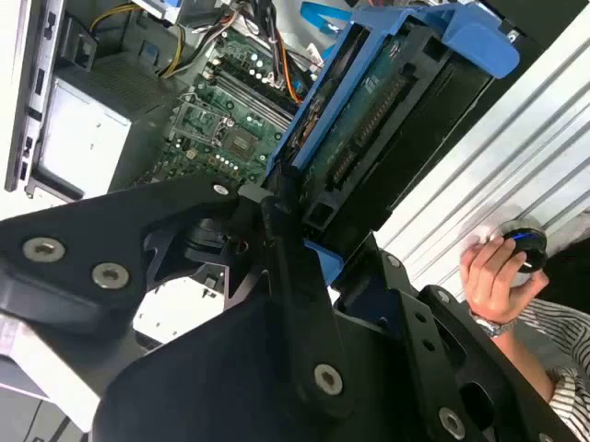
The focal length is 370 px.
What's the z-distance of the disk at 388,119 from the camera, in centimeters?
10.9

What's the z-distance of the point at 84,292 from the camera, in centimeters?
6.4

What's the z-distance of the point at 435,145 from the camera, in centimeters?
11.0

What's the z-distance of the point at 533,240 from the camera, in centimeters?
50.3

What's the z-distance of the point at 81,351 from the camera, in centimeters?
6.6

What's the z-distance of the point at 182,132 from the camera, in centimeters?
52.4

